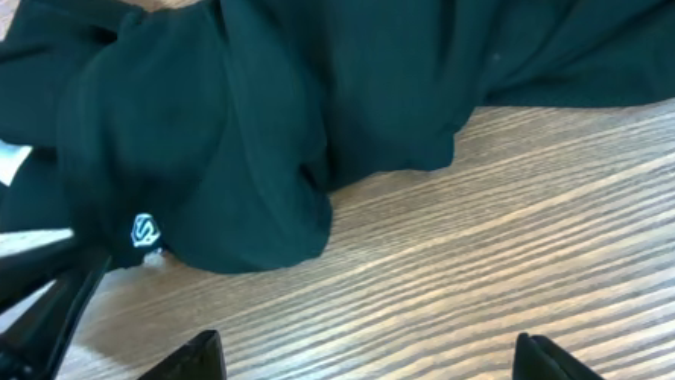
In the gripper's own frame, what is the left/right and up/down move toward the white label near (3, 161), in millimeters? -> Left by 202 mm and down by 30 mm
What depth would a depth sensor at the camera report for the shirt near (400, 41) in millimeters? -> About 217 mm
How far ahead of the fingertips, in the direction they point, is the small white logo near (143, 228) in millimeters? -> About 133 mm
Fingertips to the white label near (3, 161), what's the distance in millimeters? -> About 263 mm
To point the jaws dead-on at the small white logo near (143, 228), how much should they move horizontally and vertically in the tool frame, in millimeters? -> Left by 115 mm and down by 51 mm
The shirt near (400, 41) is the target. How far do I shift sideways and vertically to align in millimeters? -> Right by 8 mm and up by 35 mm
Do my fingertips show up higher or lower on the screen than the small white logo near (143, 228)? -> Lower
